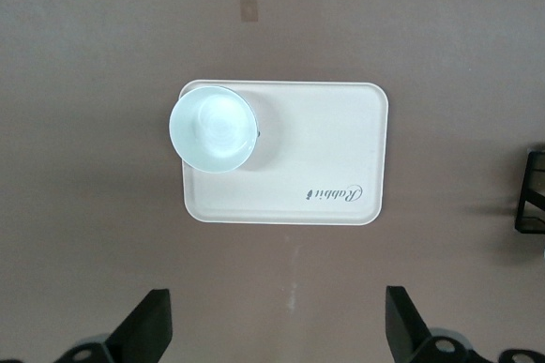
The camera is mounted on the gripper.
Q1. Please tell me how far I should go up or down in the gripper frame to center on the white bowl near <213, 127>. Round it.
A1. 7cm up

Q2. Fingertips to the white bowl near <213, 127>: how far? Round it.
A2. 40cm

